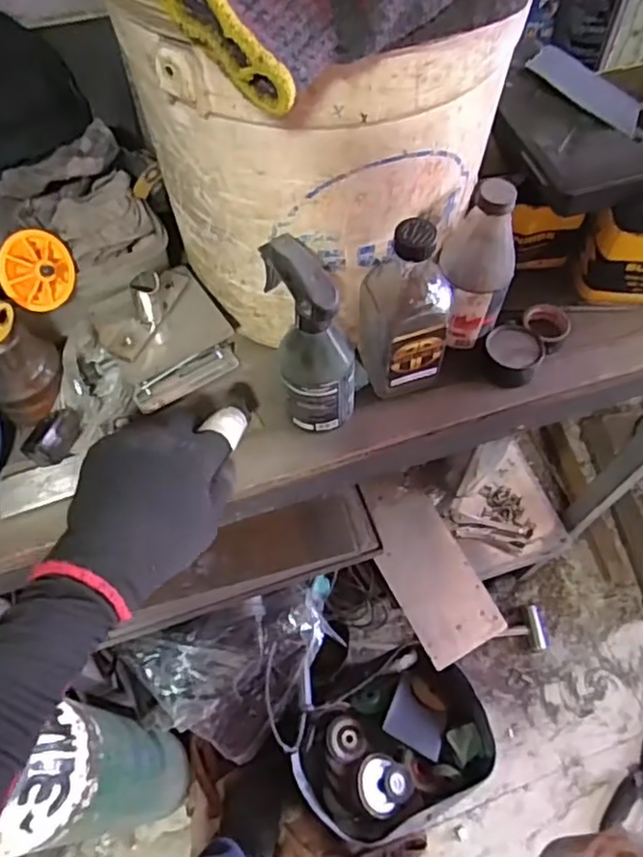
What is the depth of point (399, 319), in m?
0.48
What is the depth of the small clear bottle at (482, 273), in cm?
52.6
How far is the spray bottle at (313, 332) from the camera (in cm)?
49.8
